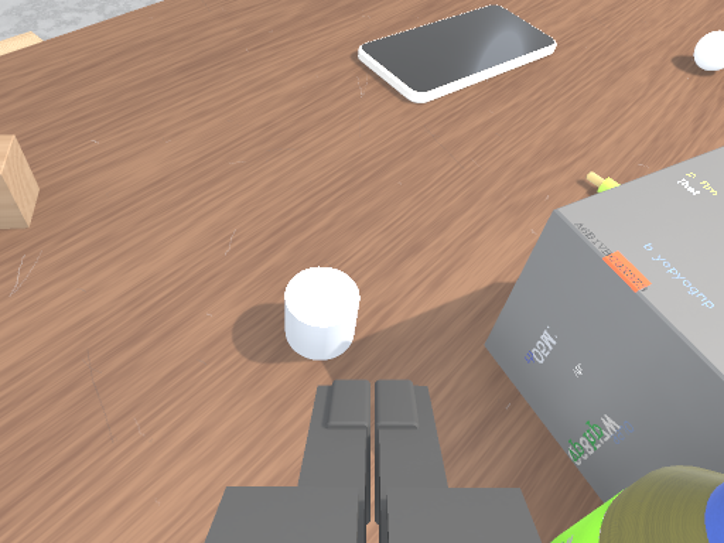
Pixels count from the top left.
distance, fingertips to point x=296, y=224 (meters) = 0.172
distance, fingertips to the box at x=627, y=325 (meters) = 0.093
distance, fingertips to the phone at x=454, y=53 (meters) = 0.336
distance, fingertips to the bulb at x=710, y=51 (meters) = 0.437
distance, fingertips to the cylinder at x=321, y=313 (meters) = 0.095
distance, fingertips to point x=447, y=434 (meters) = 0.101
